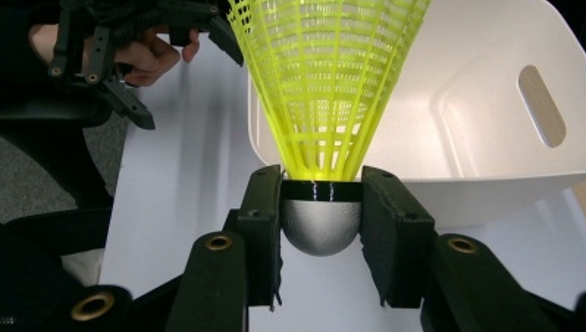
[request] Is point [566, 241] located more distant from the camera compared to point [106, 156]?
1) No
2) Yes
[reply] 1
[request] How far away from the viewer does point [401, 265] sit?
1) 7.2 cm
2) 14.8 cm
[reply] 1
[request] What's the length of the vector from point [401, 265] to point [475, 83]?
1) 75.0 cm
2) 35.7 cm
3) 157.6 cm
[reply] 2
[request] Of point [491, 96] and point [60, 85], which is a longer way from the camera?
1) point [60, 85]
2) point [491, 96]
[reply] 2
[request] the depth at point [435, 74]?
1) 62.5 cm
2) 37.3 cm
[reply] 2
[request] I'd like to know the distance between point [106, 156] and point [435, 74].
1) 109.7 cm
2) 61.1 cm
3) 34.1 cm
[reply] 1
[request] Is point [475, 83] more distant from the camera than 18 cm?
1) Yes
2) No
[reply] 1
